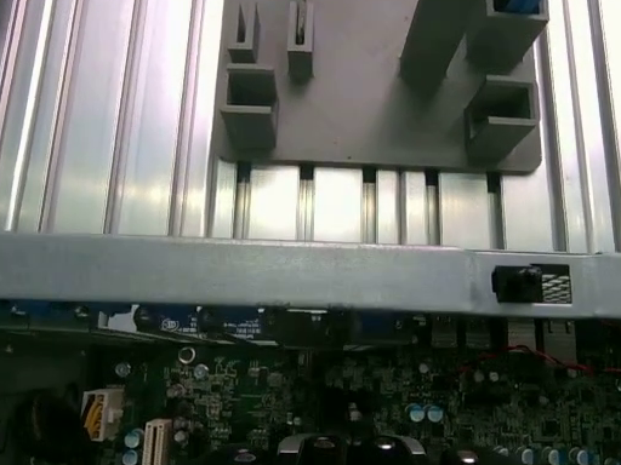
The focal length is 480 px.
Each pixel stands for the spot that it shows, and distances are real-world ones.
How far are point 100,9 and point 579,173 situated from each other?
1.120ft

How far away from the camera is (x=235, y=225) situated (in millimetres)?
299

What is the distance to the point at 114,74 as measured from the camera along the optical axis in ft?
1.07

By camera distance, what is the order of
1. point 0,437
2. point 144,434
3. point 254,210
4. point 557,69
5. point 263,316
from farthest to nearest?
point 557,69 > point 254,210 > point 144,434 > point 0,437 > point 263,316

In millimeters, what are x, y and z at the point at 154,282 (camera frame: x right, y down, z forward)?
(-37, 12, 114)

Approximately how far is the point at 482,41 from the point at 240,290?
264 mm

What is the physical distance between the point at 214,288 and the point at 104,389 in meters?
0.17

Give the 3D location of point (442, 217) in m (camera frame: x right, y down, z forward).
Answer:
(0.082, -0.009, 0.297)

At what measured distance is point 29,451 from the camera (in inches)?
7.29

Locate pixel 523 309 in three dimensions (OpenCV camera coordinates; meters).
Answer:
(0.052, 0.019, 0.114)

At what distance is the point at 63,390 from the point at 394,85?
260 millimetres

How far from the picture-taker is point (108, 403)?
0.23 m

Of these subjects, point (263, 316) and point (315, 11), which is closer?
point (263, 316)

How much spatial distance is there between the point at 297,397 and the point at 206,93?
0.20 metres

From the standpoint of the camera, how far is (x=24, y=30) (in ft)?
1.09

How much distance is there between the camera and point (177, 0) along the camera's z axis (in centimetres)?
34.1

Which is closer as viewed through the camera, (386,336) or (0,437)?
(386,336)

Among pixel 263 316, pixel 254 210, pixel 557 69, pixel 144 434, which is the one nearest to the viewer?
pixel 263 316

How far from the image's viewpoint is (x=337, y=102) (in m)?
0.31

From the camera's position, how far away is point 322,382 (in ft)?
0.82

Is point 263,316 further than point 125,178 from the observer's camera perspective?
No

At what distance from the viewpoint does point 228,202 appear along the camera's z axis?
0.30 meters

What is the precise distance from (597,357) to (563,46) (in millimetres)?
215
